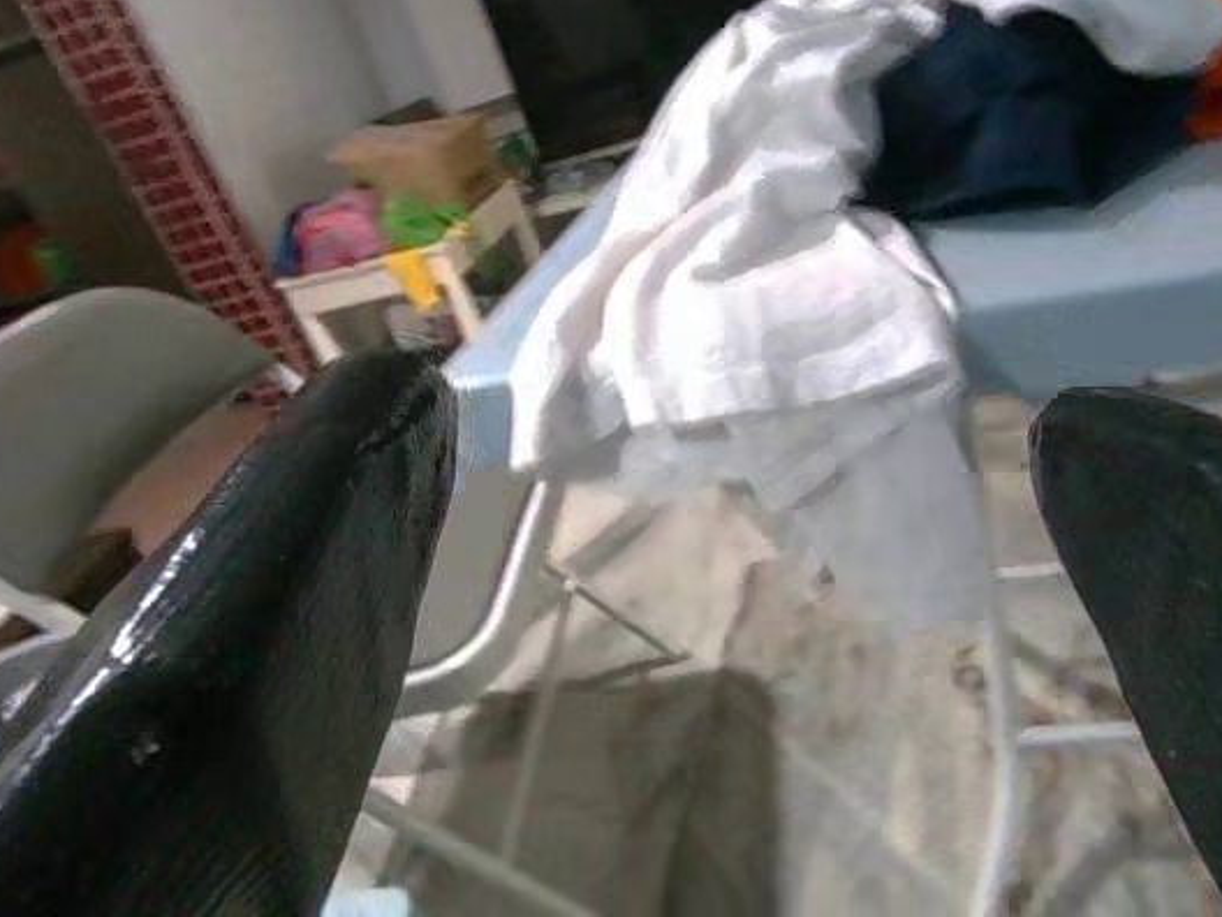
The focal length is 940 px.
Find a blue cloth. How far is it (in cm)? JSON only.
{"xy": [1007, 116], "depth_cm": 38.1}
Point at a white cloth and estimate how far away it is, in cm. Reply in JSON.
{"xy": [751, 327], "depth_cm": 34.8}
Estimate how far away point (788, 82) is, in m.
0.436
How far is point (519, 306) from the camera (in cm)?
47.5
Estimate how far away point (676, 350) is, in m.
0.360
